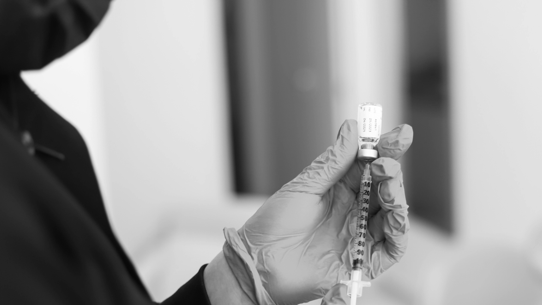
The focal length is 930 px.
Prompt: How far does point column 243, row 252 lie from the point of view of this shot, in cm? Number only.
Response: 63.1

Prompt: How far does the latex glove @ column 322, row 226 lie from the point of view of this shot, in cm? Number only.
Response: 65.4

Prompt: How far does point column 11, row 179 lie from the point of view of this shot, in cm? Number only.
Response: 50.5

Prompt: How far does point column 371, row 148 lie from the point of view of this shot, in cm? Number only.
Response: 64.4

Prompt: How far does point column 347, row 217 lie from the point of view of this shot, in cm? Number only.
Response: 65.1

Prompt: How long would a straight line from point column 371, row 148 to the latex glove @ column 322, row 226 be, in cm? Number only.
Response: 6.4

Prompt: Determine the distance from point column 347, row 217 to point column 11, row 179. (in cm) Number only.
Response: 23.8

